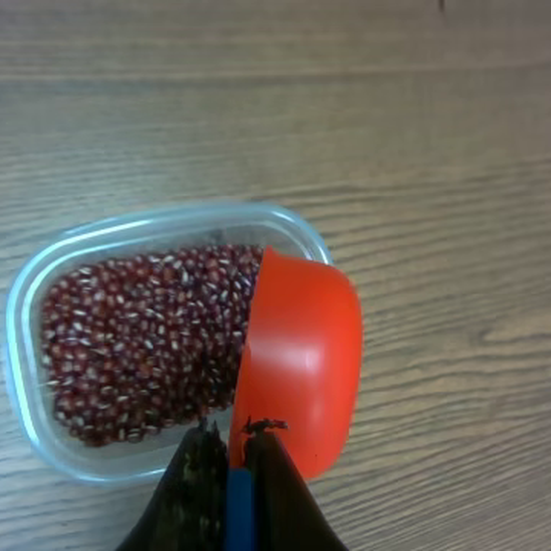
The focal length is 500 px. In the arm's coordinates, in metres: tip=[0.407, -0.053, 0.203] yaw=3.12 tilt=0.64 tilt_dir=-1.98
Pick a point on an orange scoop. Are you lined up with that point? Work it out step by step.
Orange scoop: at (303, 343)
Where the gripper would land if lowered vertically: (158, 389)
Error right in the picture ≈ 0.021 m
Error up in the picture ≈ 0.021 m
Picture right, in the arm's axes = (cos(yaw), sin(yaw)) = (cos(3.12), sin(3.12)) = (-1.000, 0.022)
Picture up, in the arm's axes = (-sin(yaw), cos(yaw)) = (-0.022, -1.000)
Move = error right × picture right + error up × picture up = 0.021 × (-1.000, 0.022) + 0.021 × (-0.022, -1.000) = (-0.021, -0.021) m
New position = tip + move = (0.407, -0.053) + (-0.021, -0.021) = (0.386, -0.074) m
Length of the move = √((-0.021)² + (-0.021)²) = 0.030 m
Lined up (within 0.02 m)? 0.030 ≥ 0.02, so no
